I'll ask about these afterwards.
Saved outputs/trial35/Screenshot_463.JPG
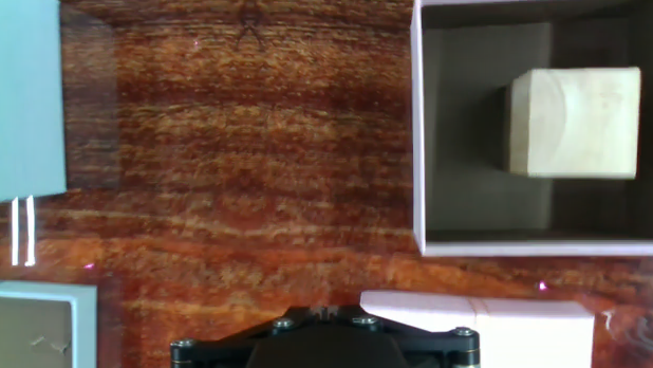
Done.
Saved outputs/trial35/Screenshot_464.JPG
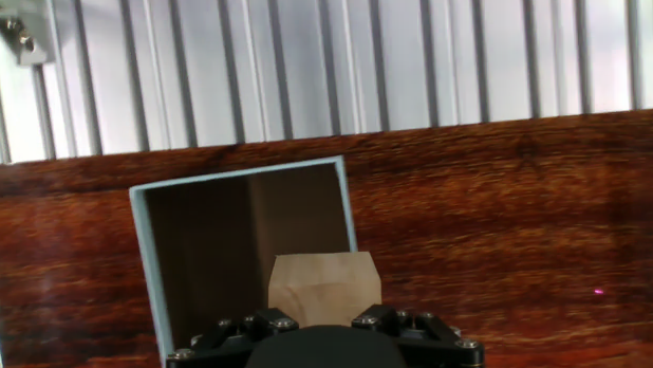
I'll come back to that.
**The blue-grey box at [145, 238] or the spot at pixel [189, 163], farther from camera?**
The spot at pixel [189, 163].

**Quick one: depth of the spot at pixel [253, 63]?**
About 15.5 inches.

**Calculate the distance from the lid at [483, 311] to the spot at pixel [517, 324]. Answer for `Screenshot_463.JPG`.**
About 0.9 inches.

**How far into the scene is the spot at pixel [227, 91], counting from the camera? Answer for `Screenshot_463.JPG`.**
About 13.7 inches.

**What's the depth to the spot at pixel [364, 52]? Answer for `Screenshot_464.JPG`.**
About 15.3 inches.

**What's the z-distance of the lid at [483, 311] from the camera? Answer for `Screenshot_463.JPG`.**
About 13.1 inches.

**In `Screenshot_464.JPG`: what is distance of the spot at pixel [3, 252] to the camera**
About 16.3 inches.

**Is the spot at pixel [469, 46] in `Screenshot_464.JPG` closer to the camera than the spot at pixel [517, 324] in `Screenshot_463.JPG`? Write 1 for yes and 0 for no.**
0

